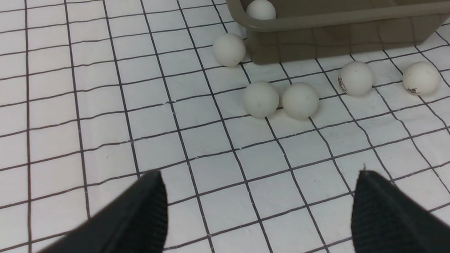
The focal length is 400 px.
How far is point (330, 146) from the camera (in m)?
0.430
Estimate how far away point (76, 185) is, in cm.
37.5
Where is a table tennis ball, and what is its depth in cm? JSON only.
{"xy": [421, 76], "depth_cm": 47.9}
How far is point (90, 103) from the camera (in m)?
0.437
